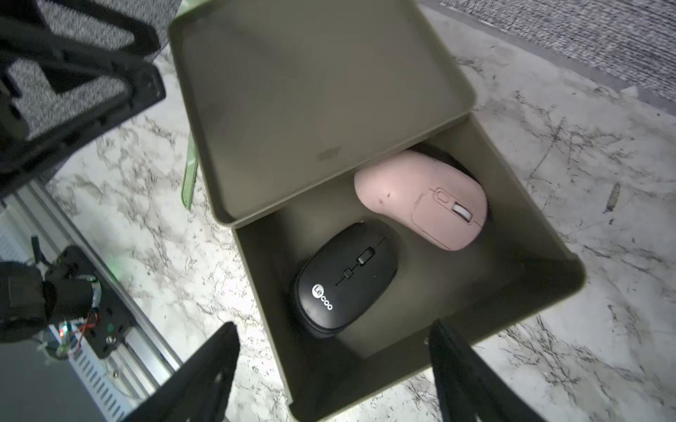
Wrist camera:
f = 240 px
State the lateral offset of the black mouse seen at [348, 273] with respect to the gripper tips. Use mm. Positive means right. 13
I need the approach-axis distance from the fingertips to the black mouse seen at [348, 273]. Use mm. 77
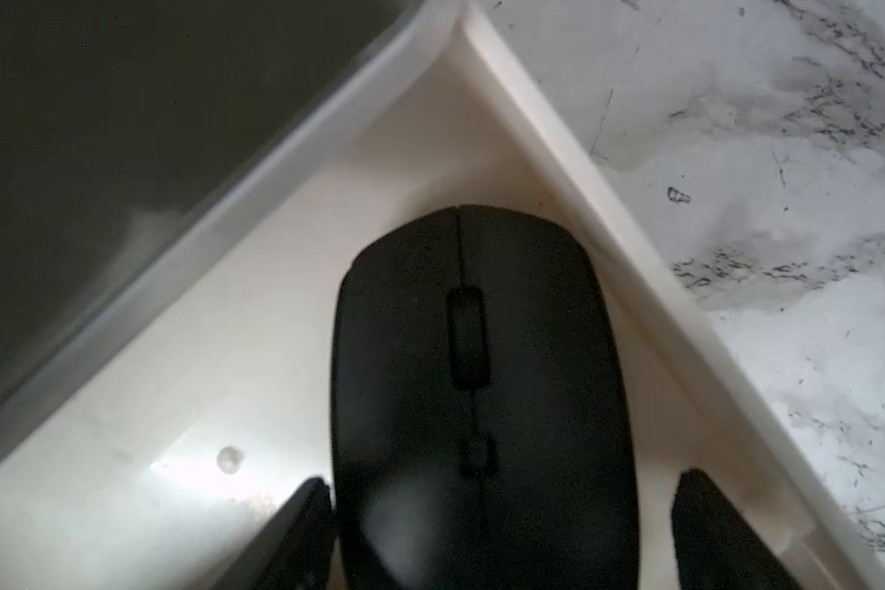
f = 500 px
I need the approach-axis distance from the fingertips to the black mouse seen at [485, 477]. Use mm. 5
